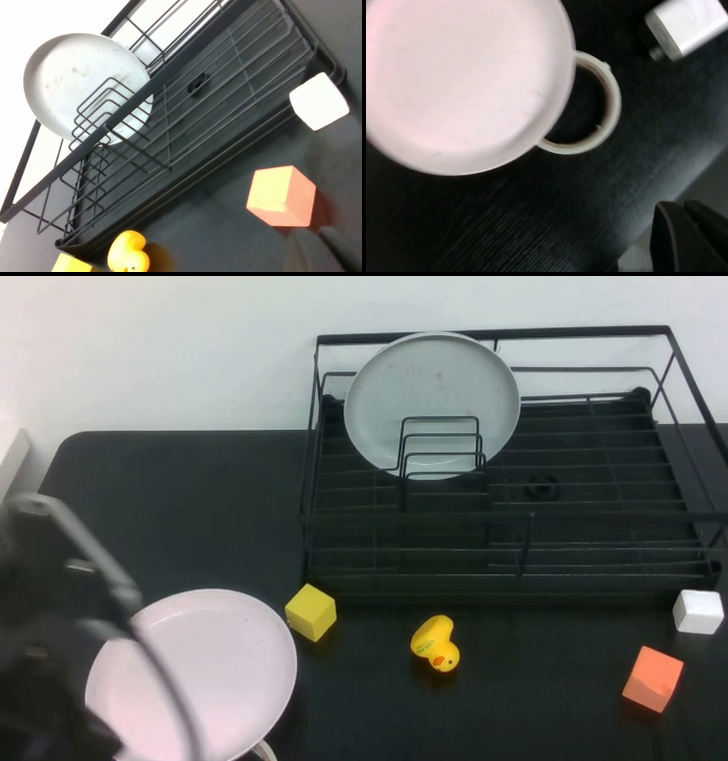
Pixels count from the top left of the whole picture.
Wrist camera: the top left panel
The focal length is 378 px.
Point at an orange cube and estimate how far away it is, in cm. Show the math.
Location: (279, 195)
Edge pixels: (276, 226), (286, 165)
Size in the image = √((286 − 276)² + (226 − 165)²) = 62 px
Actual size ≈ 5.6 cm
Distance = focal length × actual size ÷ size in the image = 378 × 5.6 ÷ 62 = 34.1 cm
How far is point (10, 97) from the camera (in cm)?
77.3
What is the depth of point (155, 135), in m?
0.58
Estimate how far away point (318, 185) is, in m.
0.33
